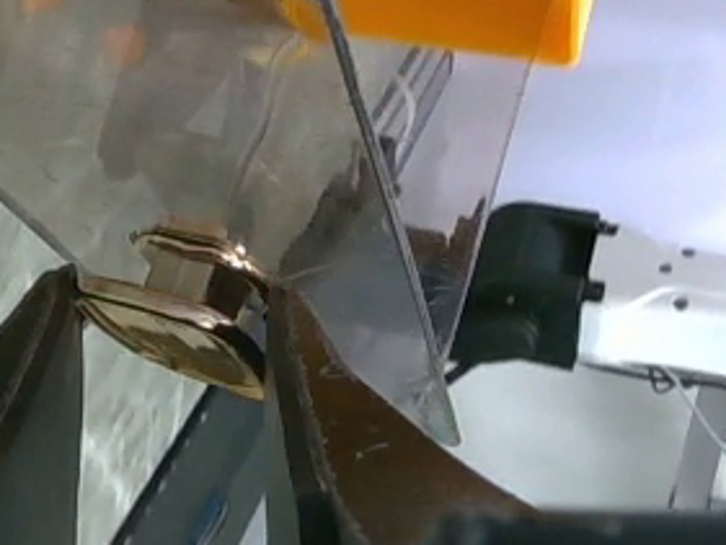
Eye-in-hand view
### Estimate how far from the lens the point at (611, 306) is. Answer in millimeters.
approx. 543 mm

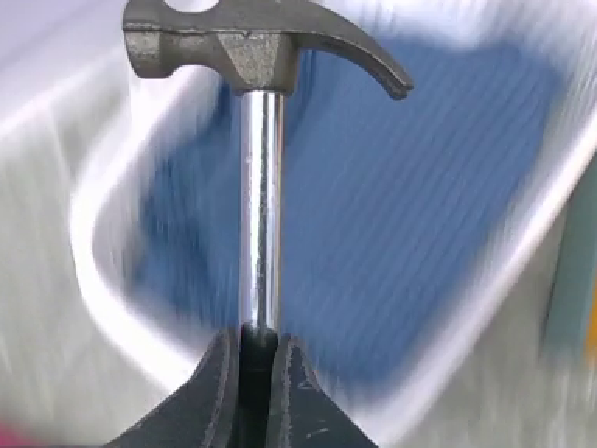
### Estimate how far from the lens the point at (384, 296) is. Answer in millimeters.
approx. 386 mm

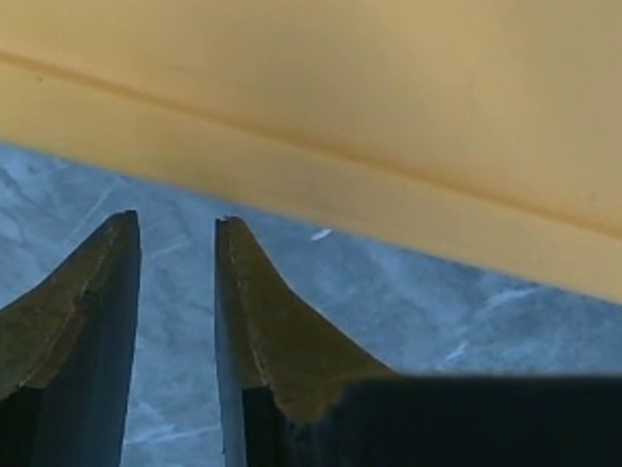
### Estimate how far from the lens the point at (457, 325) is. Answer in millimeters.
approx. 376 mm

